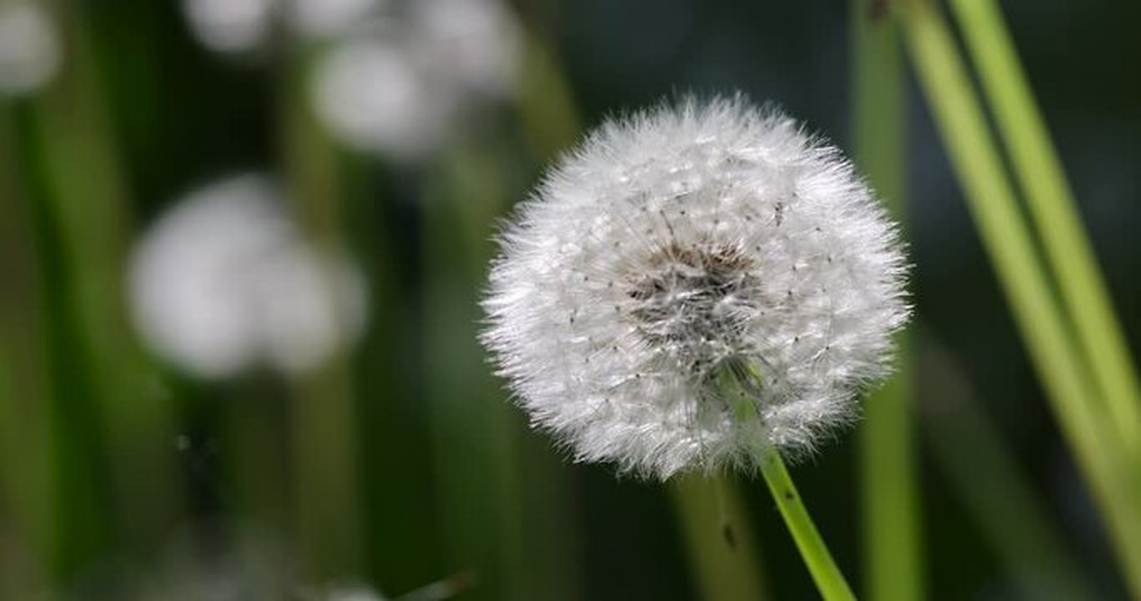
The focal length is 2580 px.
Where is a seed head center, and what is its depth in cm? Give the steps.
Location: (694, 303)
Edges: (667, 354), (722, 246)
Size in pixels = √((722 − 667)² + (354 − 246)²) = 121 px
Actual size ≈ 1.2 cm
Depth = focal length × actual size ÷ size in pixels = 2580 × 1.2 ÷ 121 = 25.6 cm
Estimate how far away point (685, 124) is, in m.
0.281
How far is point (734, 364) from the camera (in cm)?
26.3
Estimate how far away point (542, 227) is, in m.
0.274
